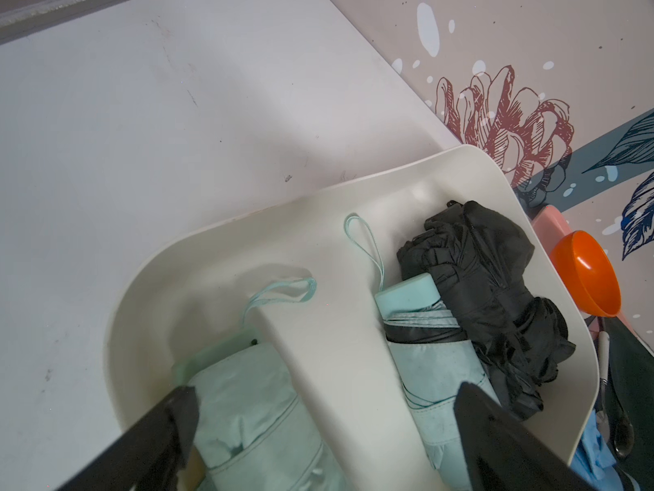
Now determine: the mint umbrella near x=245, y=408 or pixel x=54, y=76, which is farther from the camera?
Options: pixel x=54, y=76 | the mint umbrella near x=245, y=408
pixel x=54, y=76
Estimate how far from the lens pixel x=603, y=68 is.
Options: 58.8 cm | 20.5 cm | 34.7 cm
34.7 cm
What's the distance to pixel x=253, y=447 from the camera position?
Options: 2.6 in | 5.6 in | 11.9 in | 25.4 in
5.6 in
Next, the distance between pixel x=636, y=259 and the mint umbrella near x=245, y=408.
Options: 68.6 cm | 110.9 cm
68.6 cm
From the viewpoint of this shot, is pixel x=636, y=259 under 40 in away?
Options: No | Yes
Yes
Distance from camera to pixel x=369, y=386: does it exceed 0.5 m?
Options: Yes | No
No
